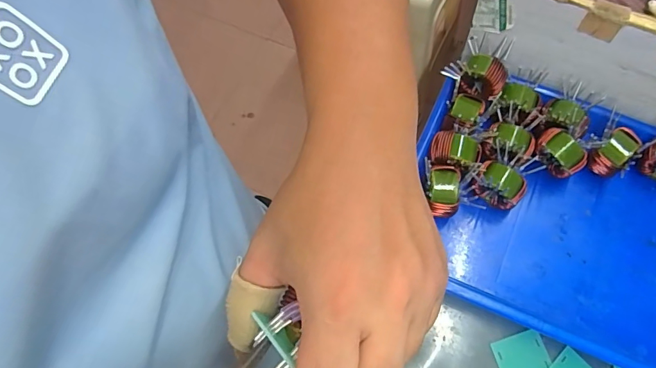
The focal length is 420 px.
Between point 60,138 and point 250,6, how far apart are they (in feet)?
5.489

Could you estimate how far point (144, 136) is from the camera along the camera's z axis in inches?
8.57

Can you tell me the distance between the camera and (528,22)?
0.400 m

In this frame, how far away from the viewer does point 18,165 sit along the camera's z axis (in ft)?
0.585

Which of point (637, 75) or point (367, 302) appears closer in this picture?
point (367, 302)

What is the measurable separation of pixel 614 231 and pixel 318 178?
1.168 feet

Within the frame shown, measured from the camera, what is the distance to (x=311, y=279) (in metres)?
0.178

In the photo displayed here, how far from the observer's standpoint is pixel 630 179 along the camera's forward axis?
41.9 centimetres

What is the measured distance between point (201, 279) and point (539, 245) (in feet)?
1.017

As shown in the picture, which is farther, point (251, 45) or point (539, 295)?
point (251, 45)

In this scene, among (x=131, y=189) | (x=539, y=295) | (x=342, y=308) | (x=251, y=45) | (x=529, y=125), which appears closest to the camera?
(x=342, y=308)

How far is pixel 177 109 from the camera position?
241 mm

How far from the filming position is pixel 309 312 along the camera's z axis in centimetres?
17.6

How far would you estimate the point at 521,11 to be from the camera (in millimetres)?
395

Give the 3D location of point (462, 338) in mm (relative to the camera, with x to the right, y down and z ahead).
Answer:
(123, 141, 370)

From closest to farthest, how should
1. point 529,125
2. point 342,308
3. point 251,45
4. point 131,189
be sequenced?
point 342,308
point 131,189
point 529,125
point 251,45

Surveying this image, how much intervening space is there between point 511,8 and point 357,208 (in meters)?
0.320

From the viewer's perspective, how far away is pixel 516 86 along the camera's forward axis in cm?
43.4

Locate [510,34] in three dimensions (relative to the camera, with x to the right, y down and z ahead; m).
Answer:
(0.187, -0.152, 0.421)

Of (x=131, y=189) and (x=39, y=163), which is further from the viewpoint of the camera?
(x=131, y=189)

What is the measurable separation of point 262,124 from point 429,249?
1451 mm

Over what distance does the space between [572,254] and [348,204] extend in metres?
0.312

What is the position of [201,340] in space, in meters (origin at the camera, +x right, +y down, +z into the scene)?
(-0.082, 0.103, 0.284)
